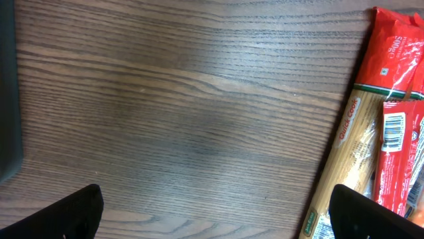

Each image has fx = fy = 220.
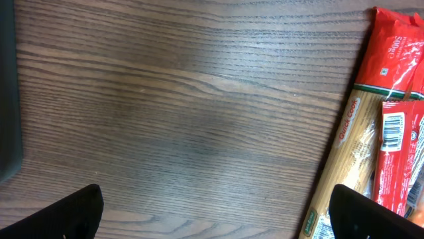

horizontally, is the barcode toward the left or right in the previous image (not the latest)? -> right
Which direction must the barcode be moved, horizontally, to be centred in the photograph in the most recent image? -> left
